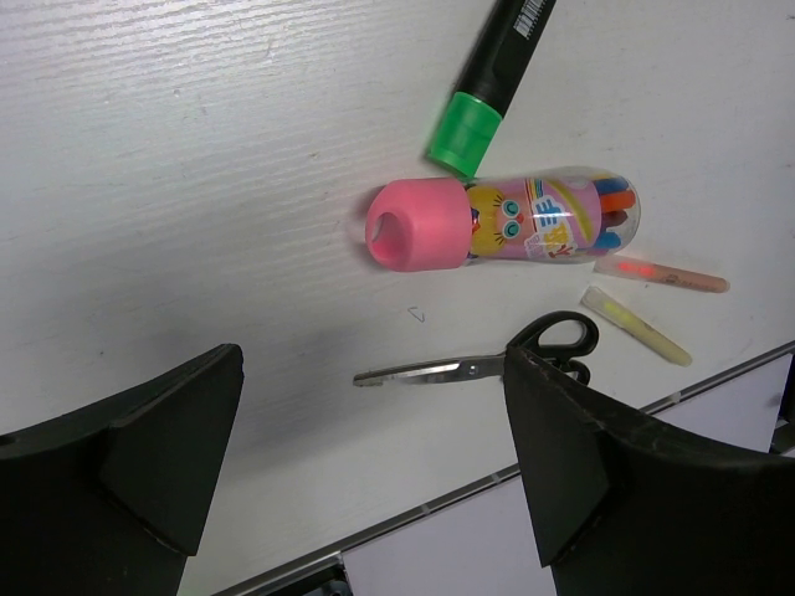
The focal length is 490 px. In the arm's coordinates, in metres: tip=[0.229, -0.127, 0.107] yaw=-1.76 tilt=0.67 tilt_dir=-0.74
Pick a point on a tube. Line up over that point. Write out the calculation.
Tube: pixel (522, 222)
Going straight down, the gripper lands at: (301, 277)
Error right in the image ≈ 0.093 m
Error up in the image ≈ 0.027 m
Image right, in the arm's axes = (cos(yaw), sin(yaw)) = (cos(-1.76), sin(-1.76)) = (-0.188, -0.982)
Image up, in the arm's axes = (-sin(yaw), cos(yaw)) = (0.982, -0.188)
Move = error right · image right + error up · image up = 0.093 · (-0.188, -0.982) + 0.027 · (0.982, -0.188) = (0.009, -0.096) m
Target = tip + move = (0.229, -0.127) + (0.009, -0.096) = (0.238, -0.223) m
Length of the move = √(0.009² + (-0.096)²) = 0.096 m
Lined up before moving (within 0.02 m)? 0.096 ≥ 0.02, so no
